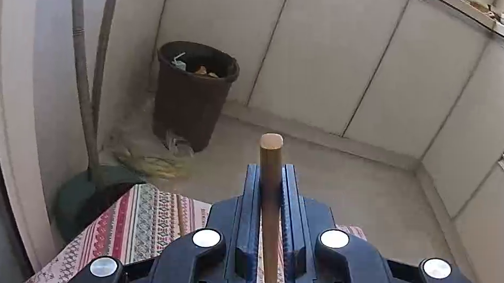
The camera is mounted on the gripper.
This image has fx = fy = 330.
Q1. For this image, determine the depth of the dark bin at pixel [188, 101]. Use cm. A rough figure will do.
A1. 94 centimeters

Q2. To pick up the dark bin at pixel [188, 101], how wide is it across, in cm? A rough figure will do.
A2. 21 centimeters

